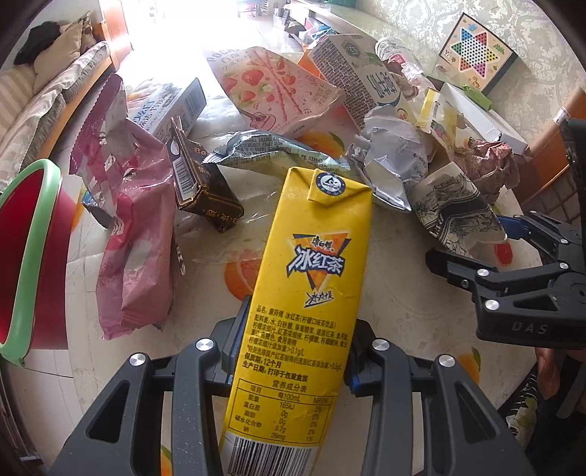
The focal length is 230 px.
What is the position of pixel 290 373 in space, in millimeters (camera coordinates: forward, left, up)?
(63, 1, -42)

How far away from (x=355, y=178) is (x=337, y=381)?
0.119 metres

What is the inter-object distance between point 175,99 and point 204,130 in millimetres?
46

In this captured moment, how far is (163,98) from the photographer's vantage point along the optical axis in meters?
0.152

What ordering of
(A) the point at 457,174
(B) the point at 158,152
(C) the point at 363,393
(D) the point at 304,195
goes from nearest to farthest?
(C) the point at 363,393
(D) the point at 304,195
(B) the point at 158,152
(A) the point at 457,174

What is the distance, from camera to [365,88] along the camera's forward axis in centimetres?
15.5

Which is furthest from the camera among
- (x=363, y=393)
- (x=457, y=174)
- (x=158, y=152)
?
(x=457, y=174)

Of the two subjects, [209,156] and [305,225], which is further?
[209,156]

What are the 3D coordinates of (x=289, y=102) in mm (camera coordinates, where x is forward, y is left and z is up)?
(162, 3, 109)

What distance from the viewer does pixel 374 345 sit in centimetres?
7.6

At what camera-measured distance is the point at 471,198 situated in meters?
0.128

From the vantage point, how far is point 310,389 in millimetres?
62

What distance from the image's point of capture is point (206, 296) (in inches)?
5.19

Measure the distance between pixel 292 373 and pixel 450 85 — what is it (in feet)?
2.552

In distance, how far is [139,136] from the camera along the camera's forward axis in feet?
0.320

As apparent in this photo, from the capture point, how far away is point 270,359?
6.4 centimetres

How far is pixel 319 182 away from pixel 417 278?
114 mm

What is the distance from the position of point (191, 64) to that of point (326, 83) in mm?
258

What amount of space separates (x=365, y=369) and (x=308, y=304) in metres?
0.032

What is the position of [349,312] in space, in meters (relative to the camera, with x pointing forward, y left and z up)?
(0.073, -0.019, -0.025)

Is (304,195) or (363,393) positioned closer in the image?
(363,393)

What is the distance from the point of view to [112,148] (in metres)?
0.093
